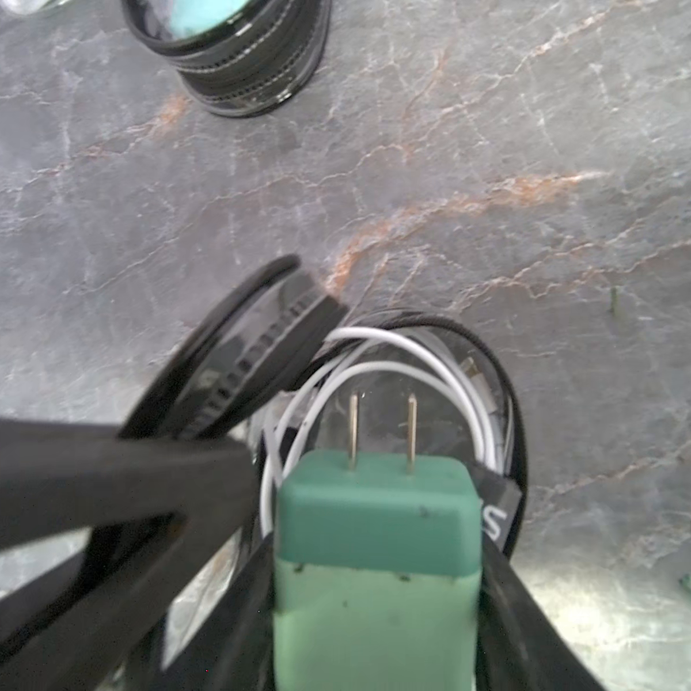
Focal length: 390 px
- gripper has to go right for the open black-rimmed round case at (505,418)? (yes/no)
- Yes.
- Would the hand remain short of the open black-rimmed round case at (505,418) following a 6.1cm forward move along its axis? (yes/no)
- No.
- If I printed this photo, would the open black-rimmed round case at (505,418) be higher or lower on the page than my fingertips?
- Higher.
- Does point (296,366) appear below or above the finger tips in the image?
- Above.
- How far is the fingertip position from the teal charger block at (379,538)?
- 28mm.
